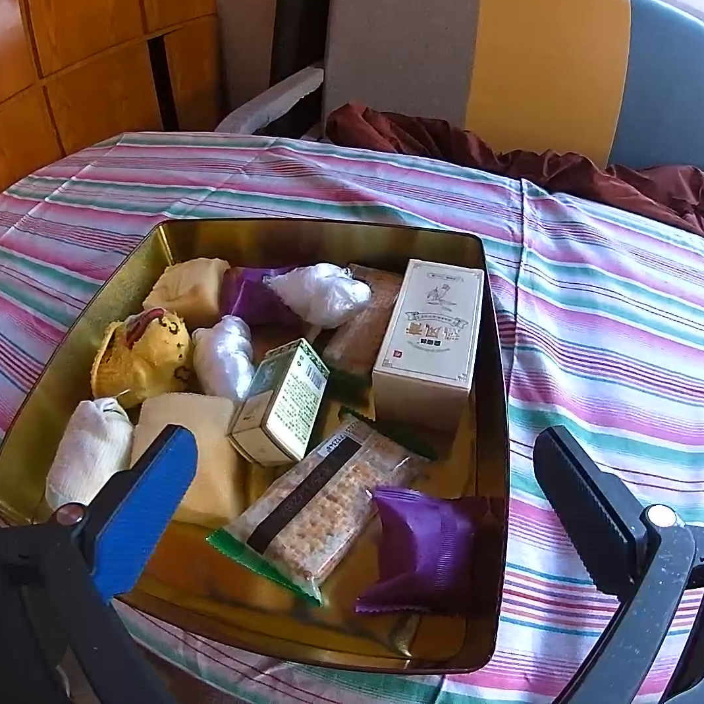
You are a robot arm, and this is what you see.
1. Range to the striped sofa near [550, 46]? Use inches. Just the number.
28.4
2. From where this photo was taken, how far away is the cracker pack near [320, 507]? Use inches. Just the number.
6.7
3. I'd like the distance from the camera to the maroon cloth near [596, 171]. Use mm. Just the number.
448
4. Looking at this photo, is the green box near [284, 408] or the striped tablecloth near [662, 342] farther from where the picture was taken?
striped tablecloth
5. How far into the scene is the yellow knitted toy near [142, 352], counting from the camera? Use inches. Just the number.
8.6
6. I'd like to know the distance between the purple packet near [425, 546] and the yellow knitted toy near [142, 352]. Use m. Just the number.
0.190
